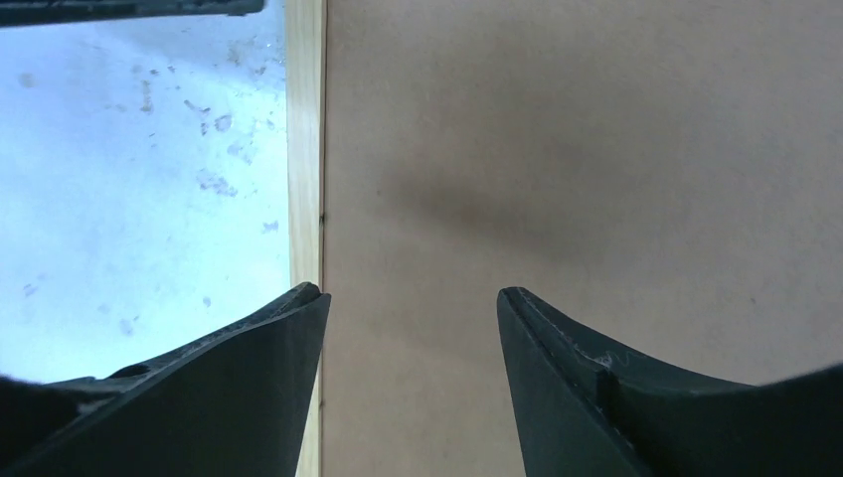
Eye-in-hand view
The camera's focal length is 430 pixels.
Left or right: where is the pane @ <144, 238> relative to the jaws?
left
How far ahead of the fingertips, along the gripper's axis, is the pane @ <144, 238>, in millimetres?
72
